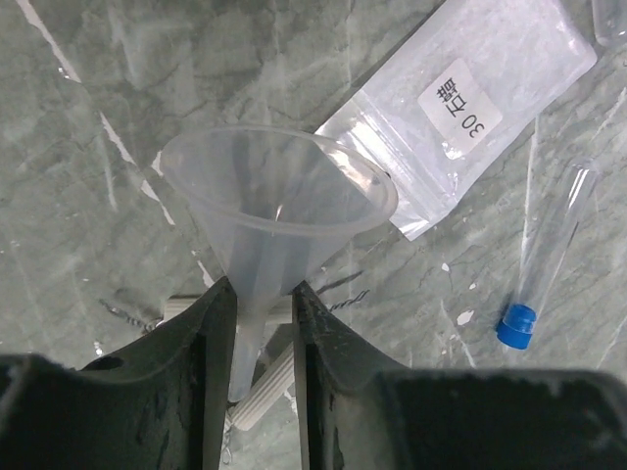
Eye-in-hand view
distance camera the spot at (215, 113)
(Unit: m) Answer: Roughly 0.135 meters.
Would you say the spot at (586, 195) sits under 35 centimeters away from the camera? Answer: Yes.
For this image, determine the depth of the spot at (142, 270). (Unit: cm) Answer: The depth is 14.5 centimeters.
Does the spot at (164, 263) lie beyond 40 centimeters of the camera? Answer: No.
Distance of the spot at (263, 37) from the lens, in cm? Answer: Approximately 13.1 centimeters.
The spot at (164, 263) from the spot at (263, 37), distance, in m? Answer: Best guess: 0.083 meters.
